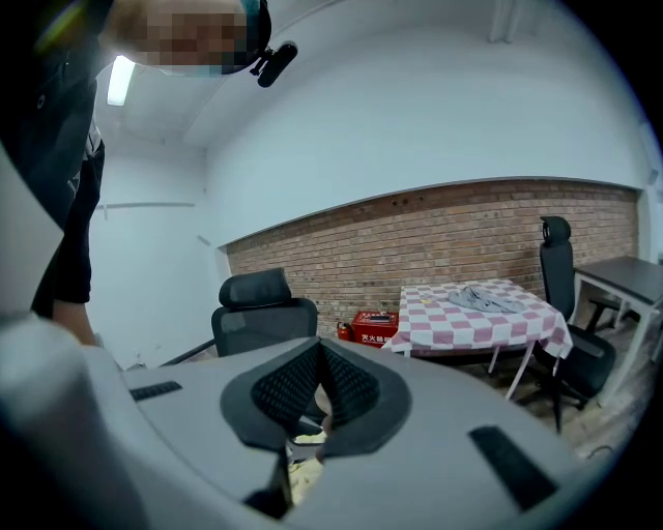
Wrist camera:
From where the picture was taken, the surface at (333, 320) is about 57 in away.
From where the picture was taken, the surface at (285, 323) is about 24 in away.
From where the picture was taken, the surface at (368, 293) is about 48 in away.
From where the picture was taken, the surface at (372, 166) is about 35 in away.
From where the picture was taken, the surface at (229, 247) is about 80 in away.
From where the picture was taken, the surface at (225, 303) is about 25 in away.
